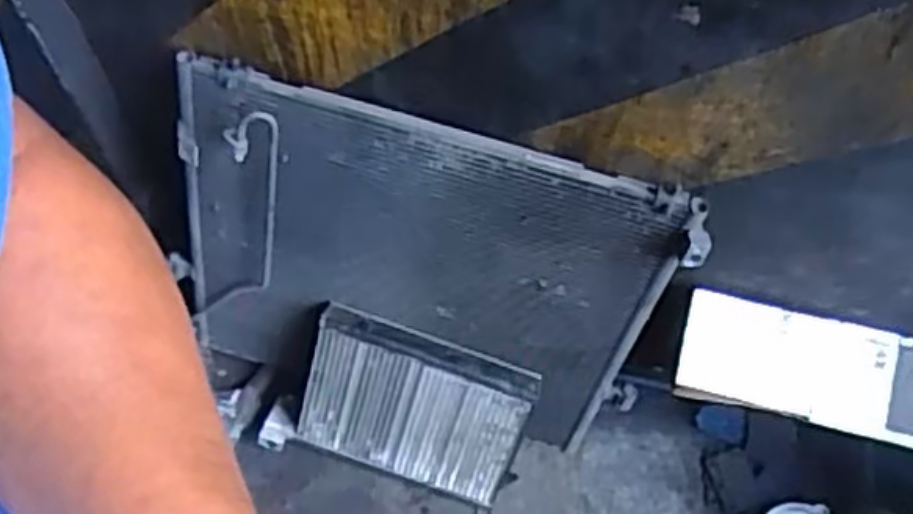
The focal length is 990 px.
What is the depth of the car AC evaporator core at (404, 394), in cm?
127.9
